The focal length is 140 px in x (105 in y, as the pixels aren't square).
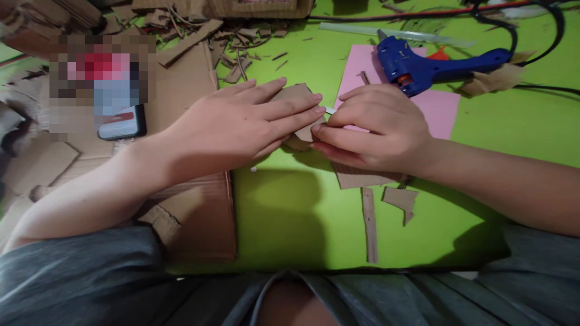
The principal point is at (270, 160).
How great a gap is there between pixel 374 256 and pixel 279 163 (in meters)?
0.197

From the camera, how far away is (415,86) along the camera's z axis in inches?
6.80

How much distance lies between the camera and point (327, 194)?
0.196 meters

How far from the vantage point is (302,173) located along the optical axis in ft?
0.666

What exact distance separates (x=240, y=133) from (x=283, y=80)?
10.0 centimetres

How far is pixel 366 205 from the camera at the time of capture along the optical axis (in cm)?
18.4

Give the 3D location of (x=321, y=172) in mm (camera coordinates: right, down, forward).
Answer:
(72, 22, 199)

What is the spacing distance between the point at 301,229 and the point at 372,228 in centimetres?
9.1

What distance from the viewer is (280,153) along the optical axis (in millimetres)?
210

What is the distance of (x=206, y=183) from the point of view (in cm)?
21.1

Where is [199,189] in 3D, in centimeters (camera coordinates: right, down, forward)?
(-10.7, 5.7, 21.2)

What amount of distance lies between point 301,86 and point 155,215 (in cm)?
30.7

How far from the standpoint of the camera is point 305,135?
146mm

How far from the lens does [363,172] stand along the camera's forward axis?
0.190 meters

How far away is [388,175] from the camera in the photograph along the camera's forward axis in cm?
18.5

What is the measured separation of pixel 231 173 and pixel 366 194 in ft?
0.621

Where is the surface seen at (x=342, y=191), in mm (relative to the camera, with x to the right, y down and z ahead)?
(98, 55, 194)
